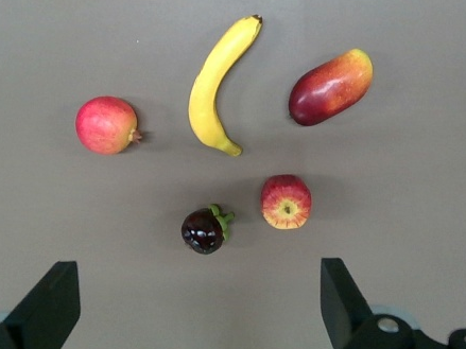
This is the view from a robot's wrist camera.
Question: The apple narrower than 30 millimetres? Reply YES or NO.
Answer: NO.

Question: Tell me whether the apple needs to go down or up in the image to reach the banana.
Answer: Up.

